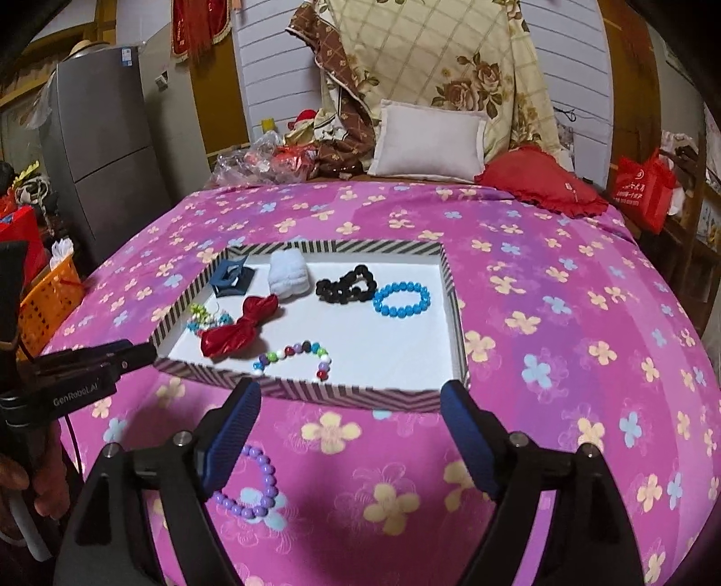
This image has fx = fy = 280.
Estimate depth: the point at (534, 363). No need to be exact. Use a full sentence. The point at (534, 363) has a depth from the camera of 9 in.
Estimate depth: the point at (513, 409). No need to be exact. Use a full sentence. In camera coordinates, the point at (513, 409) has a depth of 8 in.
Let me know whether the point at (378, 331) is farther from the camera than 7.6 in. yes
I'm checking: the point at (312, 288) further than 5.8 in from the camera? yes
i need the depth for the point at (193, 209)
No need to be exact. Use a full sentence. The camera's distance to the point at (193, 209) comes out to 29 in.
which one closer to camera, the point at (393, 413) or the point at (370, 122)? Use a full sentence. Out of the point at (393, 413) and the point at (370, 122), closest to the camera is the point at (393, 413).
